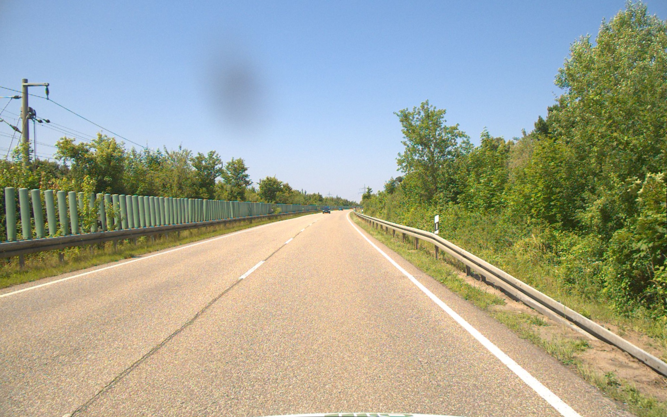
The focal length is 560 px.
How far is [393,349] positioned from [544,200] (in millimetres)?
12493

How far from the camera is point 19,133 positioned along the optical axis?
35.6m

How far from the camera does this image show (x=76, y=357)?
577 centimetres

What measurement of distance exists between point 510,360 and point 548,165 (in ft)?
36.6

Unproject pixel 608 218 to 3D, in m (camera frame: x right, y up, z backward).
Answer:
(6.57, -0.32, -13.71)

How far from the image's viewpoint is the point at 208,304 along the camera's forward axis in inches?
351

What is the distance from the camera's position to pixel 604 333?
22.1ft

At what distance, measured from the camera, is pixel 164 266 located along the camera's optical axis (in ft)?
48.6

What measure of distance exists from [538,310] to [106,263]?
11711 mm

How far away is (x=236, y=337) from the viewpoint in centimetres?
662

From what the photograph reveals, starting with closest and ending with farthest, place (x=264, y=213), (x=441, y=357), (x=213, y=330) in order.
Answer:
(x=441, y=357) → (x=213, y=330) → (x=264, y=213)

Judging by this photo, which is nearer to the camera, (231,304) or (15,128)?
(231,304)

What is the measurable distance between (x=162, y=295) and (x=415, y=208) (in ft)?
105

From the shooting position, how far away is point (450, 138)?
35.4m

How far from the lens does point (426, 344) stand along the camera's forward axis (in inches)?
252

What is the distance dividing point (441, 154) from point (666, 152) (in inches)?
1070

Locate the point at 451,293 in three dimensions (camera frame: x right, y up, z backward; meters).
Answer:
(2.08, -1.55, -10.34)

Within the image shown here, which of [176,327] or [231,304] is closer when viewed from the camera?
[176,327]

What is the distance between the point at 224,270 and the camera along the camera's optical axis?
13.7 metres

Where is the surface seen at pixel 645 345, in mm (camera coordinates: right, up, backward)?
(3630, -1585, -6634)

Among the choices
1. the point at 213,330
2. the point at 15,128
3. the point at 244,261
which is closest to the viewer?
the point at 213,330

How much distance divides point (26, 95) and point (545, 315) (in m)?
36.5

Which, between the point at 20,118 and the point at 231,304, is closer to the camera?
the point at 231,304
